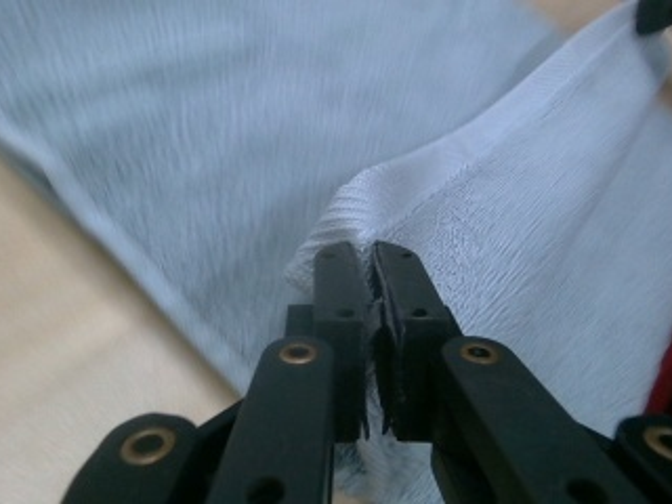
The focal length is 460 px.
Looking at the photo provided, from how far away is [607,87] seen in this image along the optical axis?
0.274 meters

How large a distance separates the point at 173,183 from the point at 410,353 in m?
0.104

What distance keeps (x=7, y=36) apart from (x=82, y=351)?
0.373ft

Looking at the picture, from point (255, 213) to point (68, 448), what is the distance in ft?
0.283

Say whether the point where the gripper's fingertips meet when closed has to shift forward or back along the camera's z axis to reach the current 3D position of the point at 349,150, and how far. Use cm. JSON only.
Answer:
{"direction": "forward", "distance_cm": 7.9}

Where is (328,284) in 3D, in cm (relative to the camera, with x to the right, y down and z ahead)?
(-0.2, 0.6, 8.9)

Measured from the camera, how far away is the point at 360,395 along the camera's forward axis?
7.8cm

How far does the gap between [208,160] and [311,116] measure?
0.180ft

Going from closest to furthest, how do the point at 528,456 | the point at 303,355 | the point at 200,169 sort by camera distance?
the point at 528,456, the point at 303,355, the point at 200,169

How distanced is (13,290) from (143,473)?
4.17 inches

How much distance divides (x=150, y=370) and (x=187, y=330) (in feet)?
0.082

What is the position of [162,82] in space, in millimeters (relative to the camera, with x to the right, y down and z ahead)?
(-66, -64, 170)

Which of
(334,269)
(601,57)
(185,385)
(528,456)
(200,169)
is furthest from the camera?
(601,57)

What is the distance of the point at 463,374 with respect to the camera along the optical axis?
6.5cm

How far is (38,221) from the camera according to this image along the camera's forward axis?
0.141 m

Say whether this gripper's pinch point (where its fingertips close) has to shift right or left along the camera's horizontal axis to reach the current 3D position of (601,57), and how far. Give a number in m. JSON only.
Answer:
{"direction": "right", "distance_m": 0.156}

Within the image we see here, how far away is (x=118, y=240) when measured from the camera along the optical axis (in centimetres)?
12.2

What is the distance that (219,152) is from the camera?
0.165 metres

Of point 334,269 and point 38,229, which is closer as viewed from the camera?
point 334,269

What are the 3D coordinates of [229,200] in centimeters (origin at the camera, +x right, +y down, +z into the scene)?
(-3.6, -1.8, 15.4)

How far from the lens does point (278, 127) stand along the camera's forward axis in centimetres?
18.3

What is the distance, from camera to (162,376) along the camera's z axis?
0.129 m

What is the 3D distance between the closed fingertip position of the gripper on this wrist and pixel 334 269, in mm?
19

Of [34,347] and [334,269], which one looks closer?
[334,269]

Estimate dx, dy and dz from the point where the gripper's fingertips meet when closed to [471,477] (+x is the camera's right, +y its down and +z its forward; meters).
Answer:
(0.014, 0.025, -0.048)

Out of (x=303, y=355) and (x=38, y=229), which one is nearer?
(x=303, y=355)

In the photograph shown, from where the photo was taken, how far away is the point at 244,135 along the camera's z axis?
17.4 centimetres
